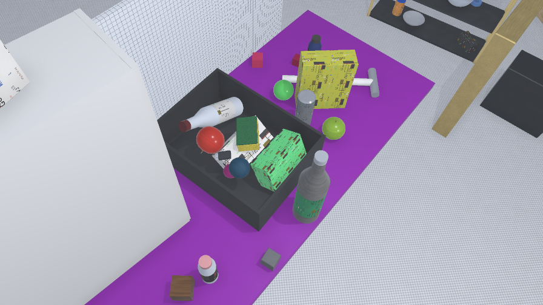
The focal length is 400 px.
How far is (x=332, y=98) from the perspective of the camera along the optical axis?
4.212 ft

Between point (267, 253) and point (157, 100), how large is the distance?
67.9 cm

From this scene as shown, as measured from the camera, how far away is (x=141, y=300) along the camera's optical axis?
3.260 feet

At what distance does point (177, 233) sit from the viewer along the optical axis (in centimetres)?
108.5

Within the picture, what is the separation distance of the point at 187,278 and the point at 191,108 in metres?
0.51

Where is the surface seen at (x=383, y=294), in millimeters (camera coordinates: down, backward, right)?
(678, -1927, 534)

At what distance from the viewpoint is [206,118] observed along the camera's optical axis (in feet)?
3.66

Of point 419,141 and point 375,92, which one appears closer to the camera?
point 375,92

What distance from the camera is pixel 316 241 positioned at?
2.05 meters

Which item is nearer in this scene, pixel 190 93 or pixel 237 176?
pixel 237 176

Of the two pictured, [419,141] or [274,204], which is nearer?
[274,204]

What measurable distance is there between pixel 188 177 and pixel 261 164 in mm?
222

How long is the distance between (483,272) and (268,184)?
1467mm

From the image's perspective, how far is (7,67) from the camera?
1.737 ft

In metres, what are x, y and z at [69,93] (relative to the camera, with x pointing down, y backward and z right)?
(-0.083, -0.564, -0.282)

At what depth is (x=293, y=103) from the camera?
1.33 metres

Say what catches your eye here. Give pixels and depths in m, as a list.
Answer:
- box [327,76]: 1.191 m
- ball [283,89]: 1.284 m

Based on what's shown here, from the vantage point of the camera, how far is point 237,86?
1222 millimetres
